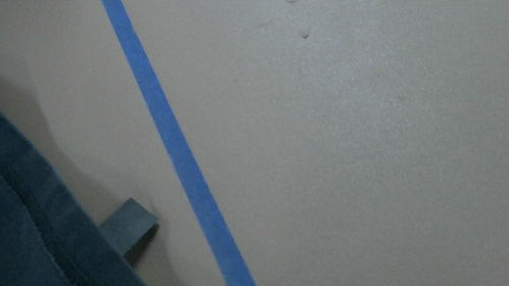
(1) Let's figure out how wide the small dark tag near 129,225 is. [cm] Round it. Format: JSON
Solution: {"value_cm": 2}
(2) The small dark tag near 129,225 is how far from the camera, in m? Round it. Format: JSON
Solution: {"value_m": 0.20}
